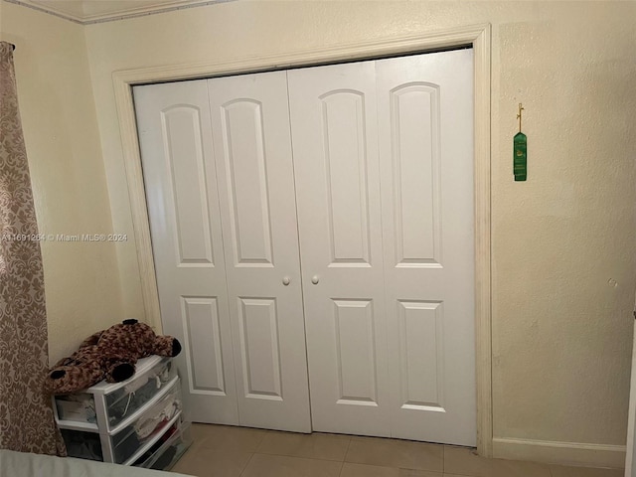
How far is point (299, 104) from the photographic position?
2059 mm

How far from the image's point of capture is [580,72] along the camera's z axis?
68.4 inches

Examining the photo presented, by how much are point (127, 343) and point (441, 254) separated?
4.85 ft

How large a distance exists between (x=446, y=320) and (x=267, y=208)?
1.00m

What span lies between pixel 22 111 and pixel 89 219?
1.83 ft

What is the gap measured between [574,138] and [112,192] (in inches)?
84.3

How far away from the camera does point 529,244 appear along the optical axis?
1.89m

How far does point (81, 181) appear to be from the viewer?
2.14 metres

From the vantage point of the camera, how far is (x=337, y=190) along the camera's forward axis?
2.09 meters

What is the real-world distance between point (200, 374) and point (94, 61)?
1.68 metres

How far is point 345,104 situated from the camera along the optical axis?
2014 mm

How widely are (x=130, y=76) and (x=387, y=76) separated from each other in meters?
1.22

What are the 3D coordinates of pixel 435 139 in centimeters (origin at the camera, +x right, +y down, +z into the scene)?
(51, -43, 194)

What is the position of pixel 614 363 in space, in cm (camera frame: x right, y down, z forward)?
(125, 53, 189)

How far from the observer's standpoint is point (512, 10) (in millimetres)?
1758

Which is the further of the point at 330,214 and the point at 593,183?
the point at 330,214

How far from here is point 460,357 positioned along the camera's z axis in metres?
2.08

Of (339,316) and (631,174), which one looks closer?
(631,174)

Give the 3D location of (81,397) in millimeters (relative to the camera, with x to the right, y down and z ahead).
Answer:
(-975, 659, 1855)

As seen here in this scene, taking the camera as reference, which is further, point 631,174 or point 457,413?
point 457,413

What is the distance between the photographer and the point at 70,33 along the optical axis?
2.10m
